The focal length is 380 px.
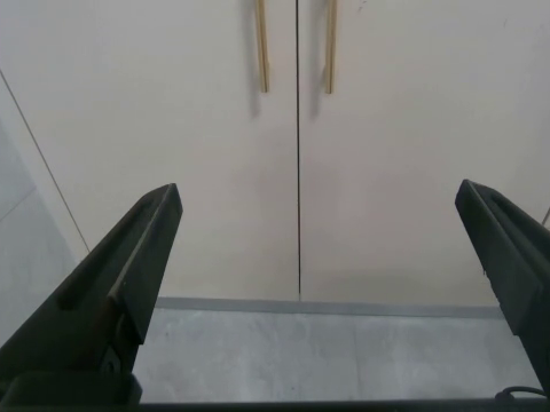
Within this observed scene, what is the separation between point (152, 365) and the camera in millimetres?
762

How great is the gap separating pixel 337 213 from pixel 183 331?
1.470 ft

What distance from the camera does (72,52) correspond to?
0.469 meters

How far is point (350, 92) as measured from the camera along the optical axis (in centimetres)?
46.6

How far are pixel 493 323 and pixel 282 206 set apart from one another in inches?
21.83

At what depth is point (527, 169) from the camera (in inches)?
20.04

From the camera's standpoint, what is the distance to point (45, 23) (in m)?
0.452

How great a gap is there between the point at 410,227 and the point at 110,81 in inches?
18.76

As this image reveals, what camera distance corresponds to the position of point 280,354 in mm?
765

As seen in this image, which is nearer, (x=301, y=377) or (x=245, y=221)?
(x=245, y=221)

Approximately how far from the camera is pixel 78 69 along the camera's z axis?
0.481 meters

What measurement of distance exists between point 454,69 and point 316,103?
0.168m

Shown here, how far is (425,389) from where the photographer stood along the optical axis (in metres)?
0.695

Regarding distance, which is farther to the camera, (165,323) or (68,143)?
(165,323)

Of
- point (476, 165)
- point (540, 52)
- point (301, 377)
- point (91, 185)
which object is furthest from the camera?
point (301, 377)

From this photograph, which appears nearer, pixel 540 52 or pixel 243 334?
pixel 540 52

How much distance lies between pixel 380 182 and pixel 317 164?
0.320 ft

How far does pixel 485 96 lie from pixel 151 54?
1.347ft

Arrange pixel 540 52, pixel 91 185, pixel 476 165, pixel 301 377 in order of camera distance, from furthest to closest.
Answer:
pixel 301 377 → pixel 91 185 → pixel 476 165 → pixel 540 52

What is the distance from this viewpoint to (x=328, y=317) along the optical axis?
2.677 ft

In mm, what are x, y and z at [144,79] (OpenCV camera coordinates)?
(-162, -159, 481)

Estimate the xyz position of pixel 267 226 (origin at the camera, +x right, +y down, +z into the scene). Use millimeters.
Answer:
(-11, 33, 614)

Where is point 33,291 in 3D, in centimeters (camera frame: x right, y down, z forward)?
(-37.9, 13.5, 60.6)
